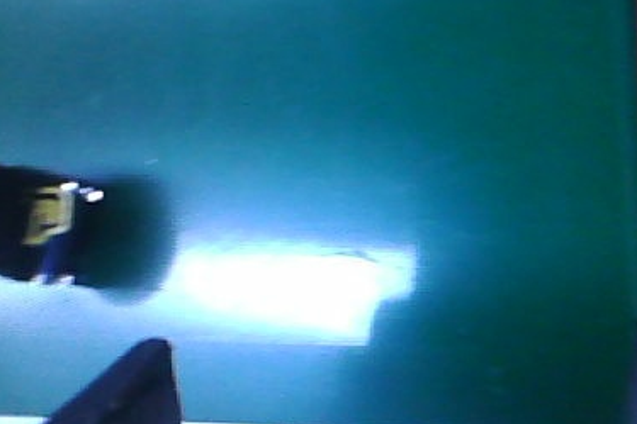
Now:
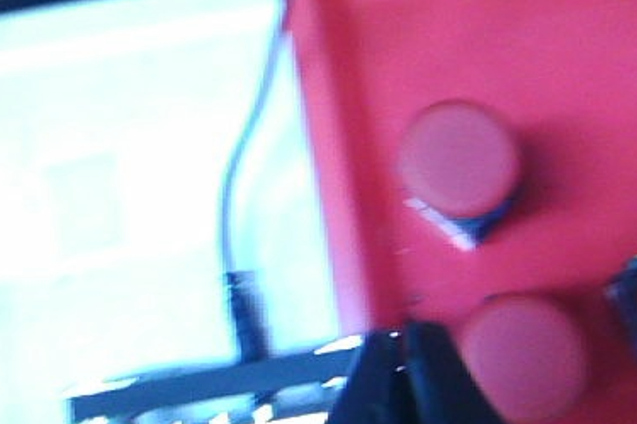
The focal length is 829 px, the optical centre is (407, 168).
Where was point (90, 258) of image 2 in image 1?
out of view
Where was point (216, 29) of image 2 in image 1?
out of view
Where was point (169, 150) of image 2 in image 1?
out of view
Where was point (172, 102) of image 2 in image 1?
out of view
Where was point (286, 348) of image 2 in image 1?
out of view
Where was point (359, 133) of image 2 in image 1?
out of view
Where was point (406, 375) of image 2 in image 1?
on the gripper
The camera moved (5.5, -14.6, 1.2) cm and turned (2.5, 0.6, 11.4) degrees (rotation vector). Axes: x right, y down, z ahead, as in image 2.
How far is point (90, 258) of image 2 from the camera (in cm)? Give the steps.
Match in image 1: out of view, so can't triangulate
Depth by eye ≈ 34.1 cm
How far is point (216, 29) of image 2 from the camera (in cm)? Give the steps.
Match in image 1: out of view, so can't triangulate
Depth by eye ≈ 35.9 cm
